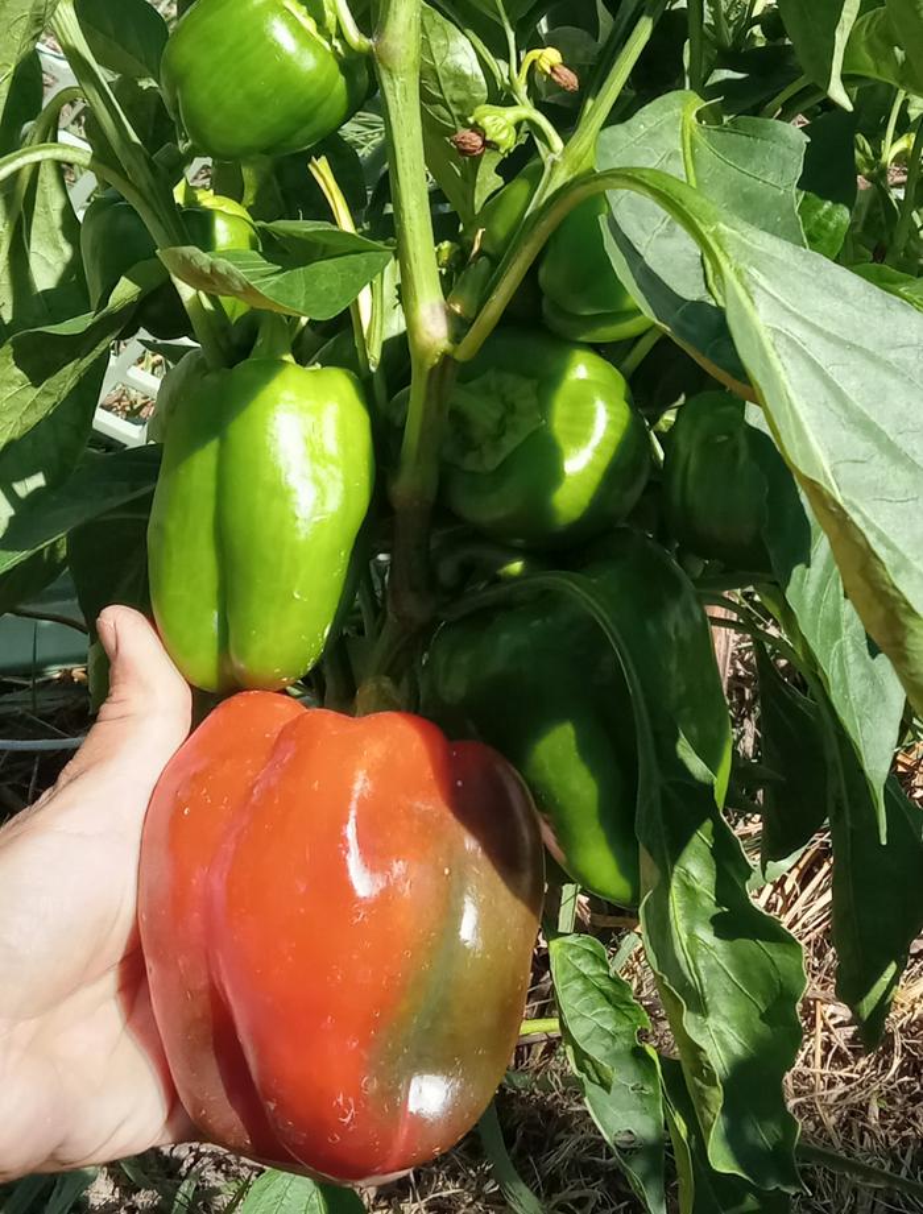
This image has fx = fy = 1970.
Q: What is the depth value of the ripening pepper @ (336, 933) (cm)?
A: 49.0
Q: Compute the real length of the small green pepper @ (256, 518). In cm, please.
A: 8.6
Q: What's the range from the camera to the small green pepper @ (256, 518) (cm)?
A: 50.0
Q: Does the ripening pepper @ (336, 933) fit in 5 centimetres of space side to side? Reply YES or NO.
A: NO
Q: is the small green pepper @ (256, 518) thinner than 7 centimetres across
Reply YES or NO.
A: YES
